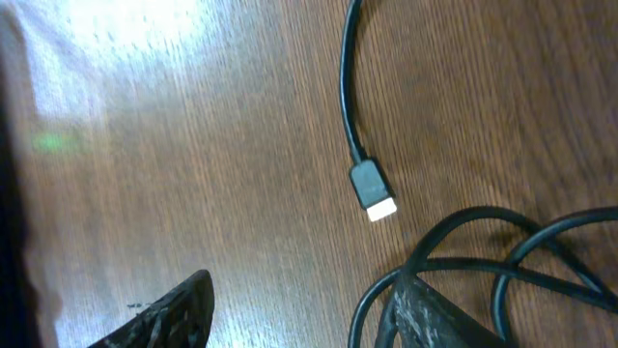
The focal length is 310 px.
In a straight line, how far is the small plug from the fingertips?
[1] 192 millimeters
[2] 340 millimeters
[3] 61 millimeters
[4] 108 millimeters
3
